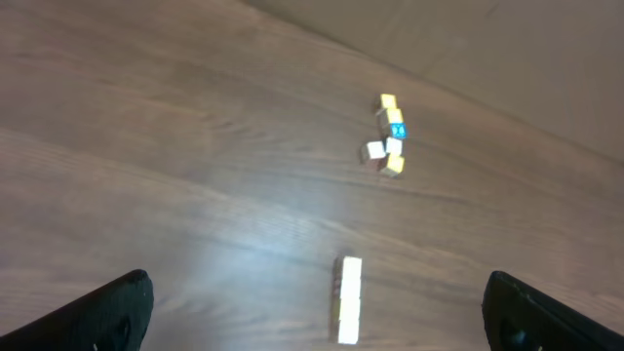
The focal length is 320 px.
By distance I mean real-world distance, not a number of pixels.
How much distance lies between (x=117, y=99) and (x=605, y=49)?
0.834 metres

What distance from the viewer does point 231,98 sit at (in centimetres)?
54.3

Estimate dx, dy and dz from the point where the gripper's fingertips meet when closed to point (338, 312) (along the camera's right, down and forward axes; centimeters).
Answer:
(3.9, 17.1, 38.0)

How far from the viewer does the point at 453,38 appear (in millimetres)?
602

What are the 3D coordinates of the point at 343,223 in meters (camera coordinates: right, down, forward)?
(0.052, 0.082, 0.545)

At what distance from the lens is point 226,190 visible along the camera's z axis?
0.495 meters

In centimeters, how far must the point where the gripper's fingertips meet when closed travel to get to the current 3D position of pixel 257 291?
40.5

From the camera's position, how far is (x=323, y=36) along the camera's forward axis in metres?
0.651

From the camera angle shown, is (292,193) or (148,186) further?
(292,193)

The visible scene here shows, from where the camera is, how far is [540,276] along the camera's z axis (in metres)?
0.659

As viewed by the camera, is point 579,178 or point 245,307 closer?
point 245,307

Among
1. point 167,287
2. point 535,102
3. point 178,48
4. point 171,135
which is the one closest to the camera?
point 167,287

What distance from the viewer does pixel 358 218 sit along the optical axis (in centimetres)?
55.7

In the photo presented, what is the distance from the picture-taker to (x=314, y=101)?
0.597 meters

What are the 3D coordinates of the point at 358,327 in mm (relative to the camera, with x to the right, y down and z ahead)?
(71, 239, 500)

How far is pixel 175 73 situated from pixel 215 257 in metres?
0.308

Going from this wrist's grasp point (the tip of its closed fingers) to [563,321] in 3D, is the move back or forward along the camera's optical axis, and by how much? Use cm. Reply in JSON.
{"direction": "back", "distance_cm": 3.0}

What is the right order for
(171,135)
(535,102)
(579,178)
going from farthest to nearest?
1. (579,178)
2. (535,102)
3. (171,135)

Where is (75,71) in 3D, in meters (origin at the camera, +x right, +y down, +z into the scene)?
(-0.358, -0.157, 0.472)

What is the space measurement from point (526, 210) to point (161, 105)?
2.511 ft

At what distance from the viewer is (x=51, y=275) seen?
0.393 metres

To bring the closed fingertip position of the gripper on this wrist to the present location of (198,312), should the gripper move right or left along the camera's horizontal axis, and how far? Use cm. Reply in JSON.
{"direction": "left", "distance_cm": 15.8}

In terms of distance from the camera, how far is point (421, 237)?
589 mm

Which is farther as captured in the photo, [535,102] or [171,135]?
[535,102]

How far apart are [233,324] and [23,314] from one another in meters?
0.247

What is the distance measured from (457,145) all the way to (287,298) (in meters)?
0.483

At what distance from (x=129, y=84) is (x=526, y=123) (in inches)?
34.43
